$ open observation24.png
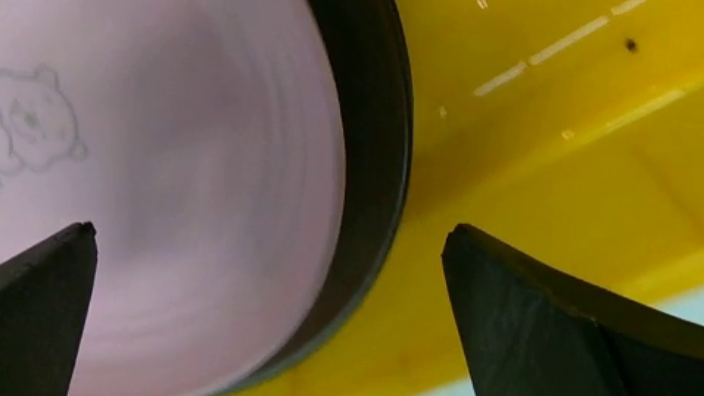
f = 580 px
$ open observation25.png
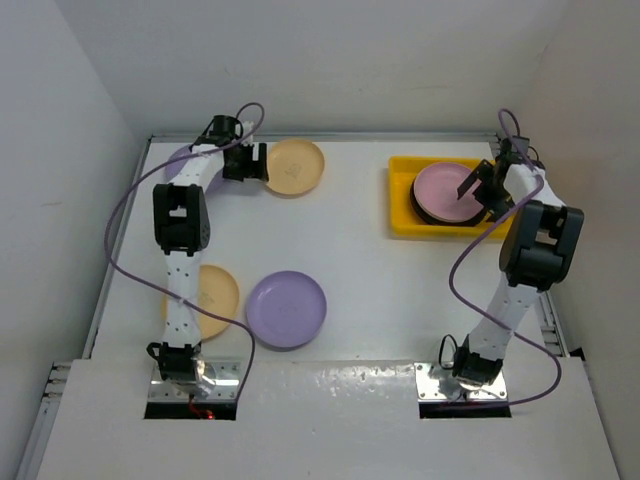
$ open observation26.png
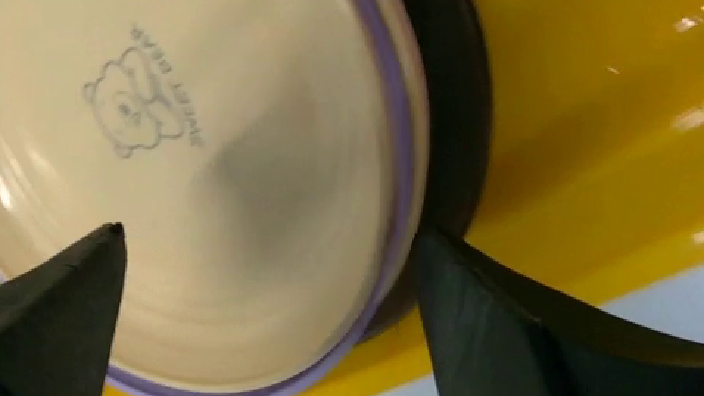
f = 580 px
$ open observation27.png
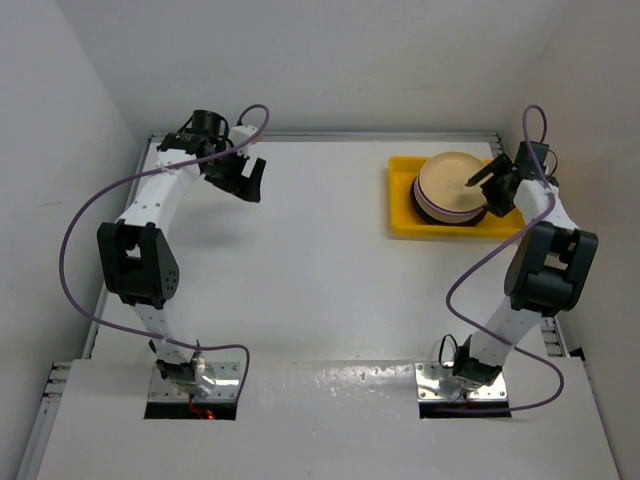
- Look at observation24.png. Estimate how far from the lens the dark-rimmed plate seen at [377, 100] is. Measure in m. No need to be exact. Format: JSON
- {"result_m": 0.14}
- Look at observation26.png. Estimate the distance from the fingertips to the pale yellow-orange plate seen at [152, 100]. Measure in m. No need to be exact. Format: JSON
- {"result_m": 0.07}
